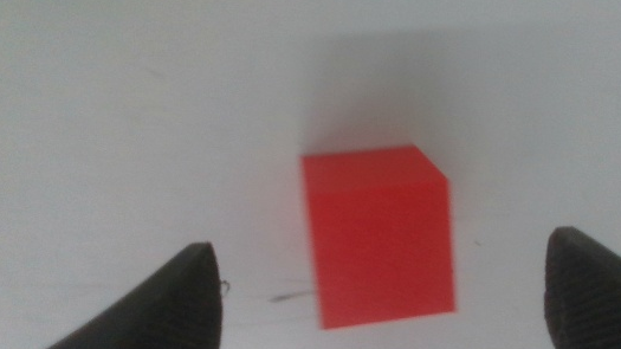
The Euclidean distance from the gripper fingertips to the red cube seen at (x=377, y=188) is five centimetres.
